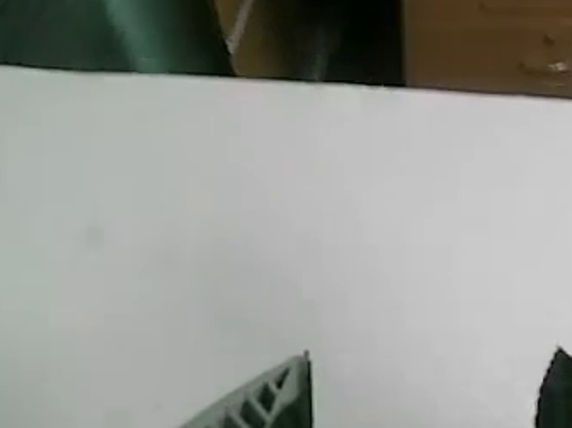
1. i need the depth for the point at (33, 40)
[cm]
93.9 cm
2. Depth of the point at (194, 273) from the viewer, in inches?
19.5 in
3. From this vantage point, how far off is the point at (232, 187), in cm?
53.6 cm
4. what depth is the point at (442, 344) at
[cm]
43.8 cm
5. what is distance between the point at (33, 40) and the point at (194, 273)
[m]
0.556 m
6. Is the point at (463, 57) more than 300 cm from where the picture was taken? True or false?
false
